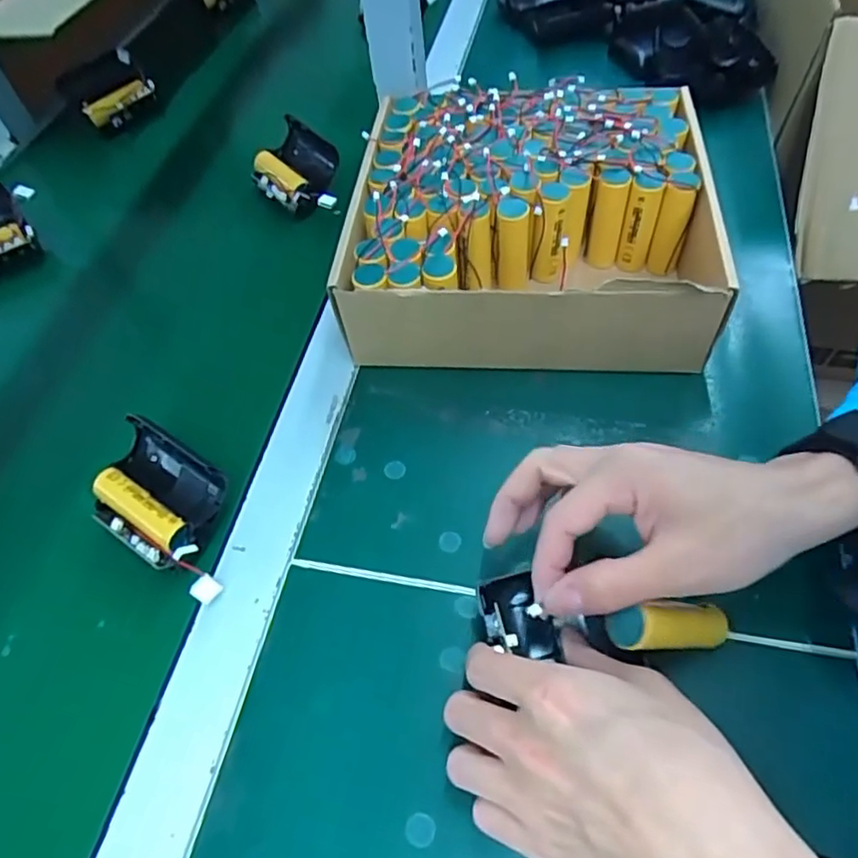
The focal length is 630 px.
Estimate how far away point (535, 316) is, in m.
0.412
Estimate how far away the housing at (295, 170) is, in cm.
54.6
